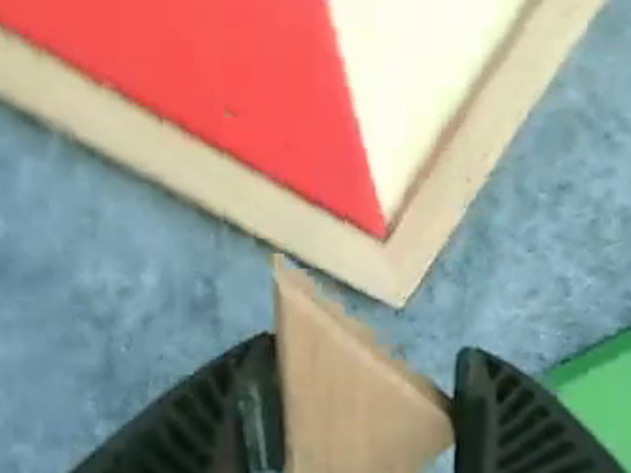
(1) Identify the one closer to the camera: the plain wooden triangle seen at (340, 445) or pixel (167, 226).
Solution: That would be the plain wooden triangle seen at (340, 445).
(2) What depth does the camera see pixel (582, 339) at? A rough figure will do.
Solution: 17 centimeters or so.
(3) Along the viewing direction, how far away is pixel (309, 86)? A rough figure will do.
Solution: It's 15 centimeters away.
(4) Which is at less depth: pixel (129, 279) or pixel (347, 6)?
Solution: Pretty sure it's pixel (347, 6).
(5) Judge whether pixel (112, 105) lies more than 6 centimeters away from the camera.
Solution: yes
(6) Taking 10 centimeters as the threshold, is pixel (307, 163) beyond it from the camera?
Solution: yes
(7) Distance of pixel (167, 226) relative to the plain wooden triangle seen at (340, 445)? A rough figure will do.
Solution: Best guess: 6 centimeters.
